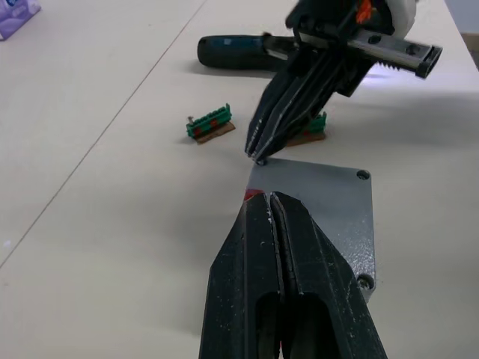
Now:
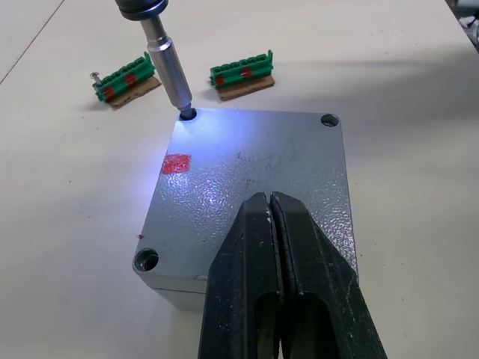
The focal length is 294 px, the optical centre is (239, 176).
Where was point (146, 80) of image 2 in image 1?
[224, 124]
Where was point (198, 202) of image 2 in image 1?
hidden
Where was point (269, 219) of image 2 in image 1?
on the gripper
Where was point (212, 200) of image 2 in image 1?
hidden
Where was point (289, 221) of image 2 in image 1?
on the gripper
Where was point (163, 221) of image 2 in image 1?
hidden
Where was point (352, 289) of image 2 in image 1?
on the gripper
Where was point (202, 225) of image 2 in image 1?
hidden
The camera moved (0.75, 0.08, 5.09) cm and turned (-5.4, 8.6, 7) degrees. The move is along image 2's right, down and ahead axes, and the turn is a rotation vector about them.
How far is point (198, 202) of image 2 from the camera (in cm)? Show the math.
In image 1: hidden, so can't triangulate
Depth by eye ≈ 10.6 cm
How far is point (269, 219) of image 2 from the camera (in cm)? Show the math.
In image 1: it moves with the camera, so can't triangulate
Depth by eye ≈ 7.6 cm
